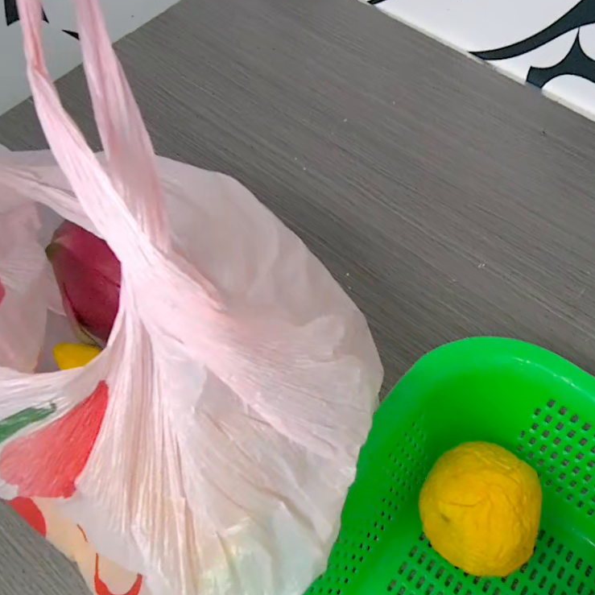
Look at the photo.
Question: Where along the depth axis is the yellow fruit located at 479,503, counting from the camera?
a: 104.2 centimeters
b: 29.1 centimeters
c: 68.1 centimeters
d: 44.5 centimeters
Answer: b

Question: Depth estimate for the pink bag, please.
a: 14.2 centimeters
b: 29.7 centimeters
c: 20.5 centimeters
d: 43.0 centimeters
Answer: c

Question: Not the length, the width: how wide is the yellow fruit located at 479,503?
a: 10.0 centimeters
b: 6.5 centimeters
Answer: b

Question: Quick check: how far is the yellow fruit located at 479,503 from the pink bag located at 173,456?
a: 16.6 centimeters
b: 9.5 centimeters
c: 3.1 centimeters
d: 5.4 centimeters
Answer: a

